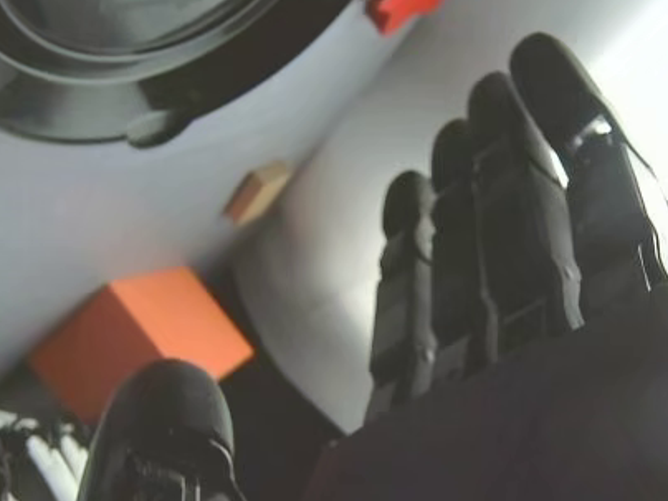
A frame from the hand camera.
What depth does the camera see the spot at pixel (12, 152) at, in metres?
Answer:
0.240 m
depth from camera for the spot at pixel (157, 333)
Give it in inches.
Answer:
17.5 in
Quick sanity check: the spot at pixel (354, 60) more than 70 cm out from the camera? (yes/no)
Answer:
no
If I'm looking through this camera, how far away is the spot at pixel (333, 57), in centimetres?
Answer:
33.6 cm
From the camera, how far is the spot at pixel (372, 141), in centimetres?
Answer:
44.2 cm
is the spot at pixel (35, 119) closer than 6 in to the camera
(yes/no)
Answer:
no
